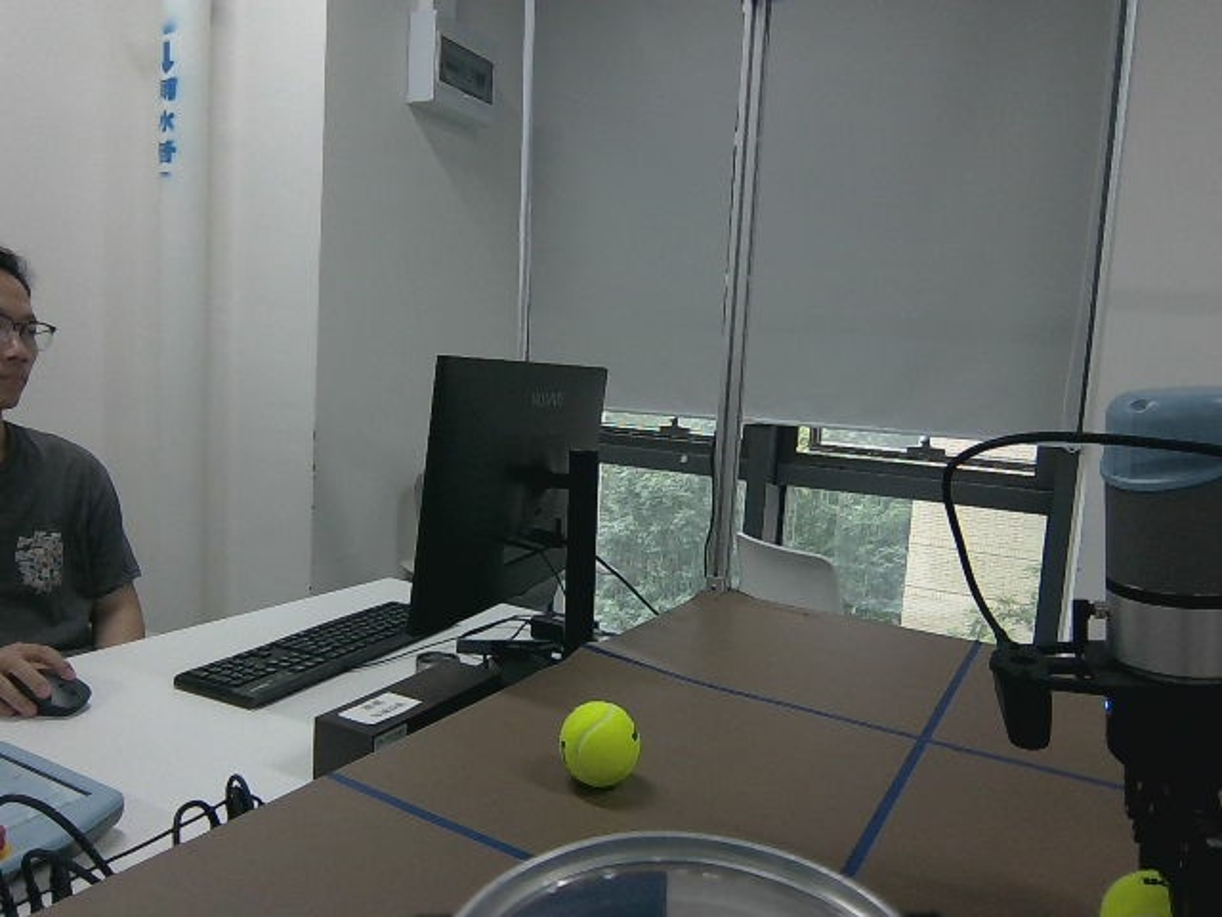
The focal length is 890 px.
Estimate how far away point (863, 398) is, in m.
2.518
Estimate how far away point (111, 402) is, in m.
2.371
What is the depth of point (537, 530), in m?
1.233
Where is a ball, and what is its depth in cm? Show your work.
Position in the image: (600, 740)
Opposite edges: (599, 702), (599, 788)
Apparent size = 788 − 702 = 86 px
Actual size ≈ 6.7 cm
Distance = focal length × actual size / apparent size = 890 × 6.7 / 86 = 69.3 cm
